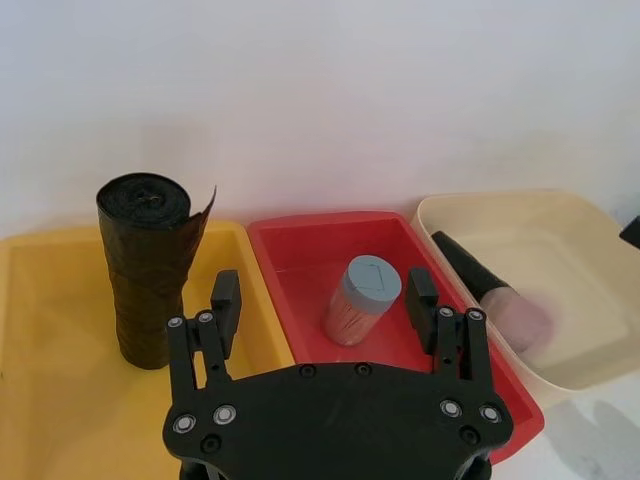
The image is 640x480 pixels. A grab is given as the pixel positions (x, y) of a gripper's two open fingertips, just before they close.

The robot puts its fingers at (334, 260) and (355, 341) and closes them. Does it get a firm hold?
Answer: Yes

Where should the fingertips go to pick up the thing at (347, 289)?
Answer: [[328, 277], [395, 319]]

